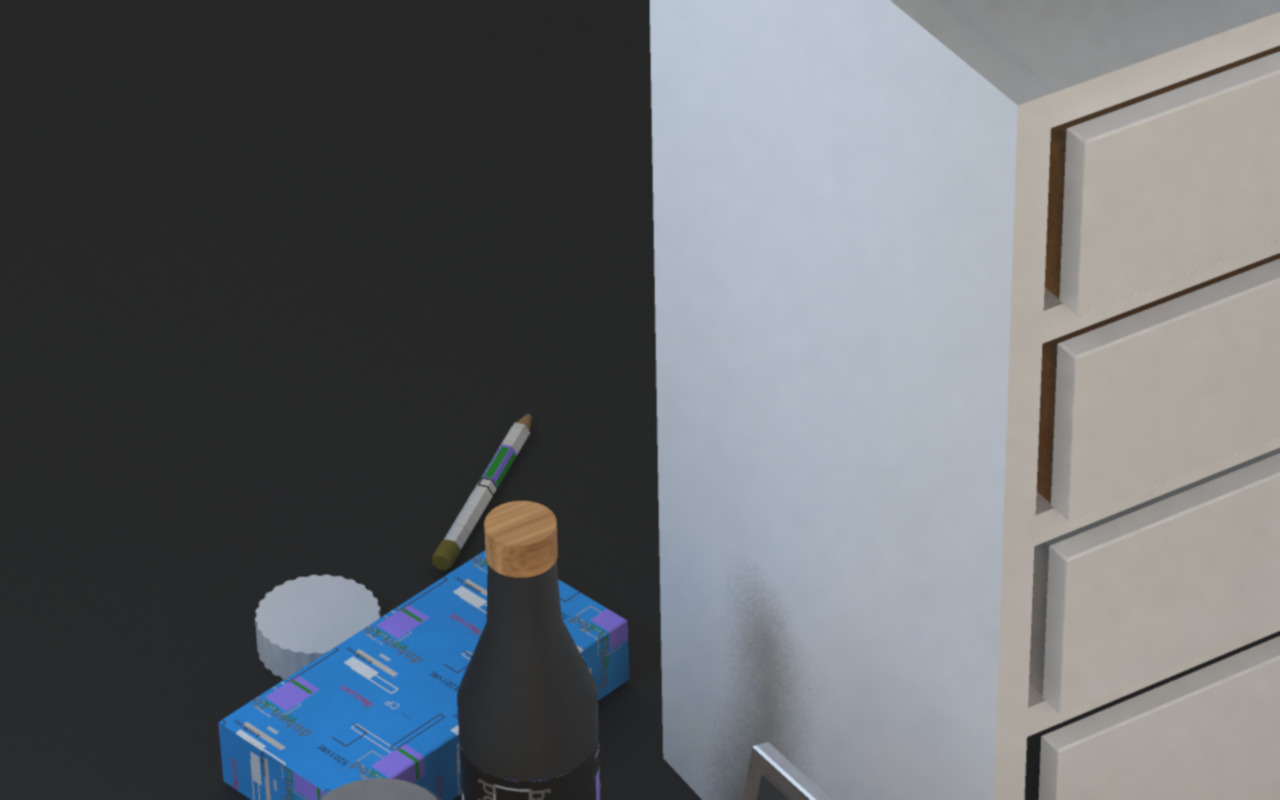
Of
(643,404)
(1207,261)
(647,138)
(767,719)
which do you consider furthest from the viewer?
(647,138)

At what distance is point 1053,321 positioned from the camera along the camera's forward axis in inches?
74.70

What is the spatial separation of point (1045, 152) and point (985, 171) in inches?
1.08

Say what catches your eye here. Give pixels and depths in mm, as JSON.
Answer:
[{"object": "bottle", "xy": [526, 675], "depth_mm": 2103}, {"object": "cap", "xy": [310, 620], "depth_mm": 2365}]

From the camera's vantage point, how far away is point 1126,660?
2.01 metres

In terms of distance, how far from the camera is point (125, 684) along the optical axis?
2.36 meters

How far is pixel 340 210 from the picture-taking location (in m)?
2.67

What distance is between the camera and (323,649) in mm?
2348

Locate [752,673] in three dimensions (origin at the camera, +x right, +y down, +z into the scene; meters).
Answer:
(0.049, 0.120, 2.193)

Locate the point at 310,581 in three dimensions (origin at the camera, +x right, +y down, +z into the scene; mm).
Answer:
(-157, 87, 2388)

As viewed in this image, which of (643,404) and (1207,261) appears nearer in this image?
(1207,261)

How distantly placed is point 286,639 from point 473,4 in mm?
591

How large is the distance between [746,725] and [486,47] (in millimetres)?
686

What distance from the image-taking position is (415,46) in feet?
9.19

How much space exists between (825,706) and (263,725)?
0.940 ft

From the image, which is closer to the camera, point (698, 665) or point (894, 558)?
point (894, 558)

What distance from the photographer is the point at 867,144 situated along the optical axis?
6.358 feet

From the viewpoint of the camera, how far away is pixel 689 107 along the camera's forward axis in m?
2.06
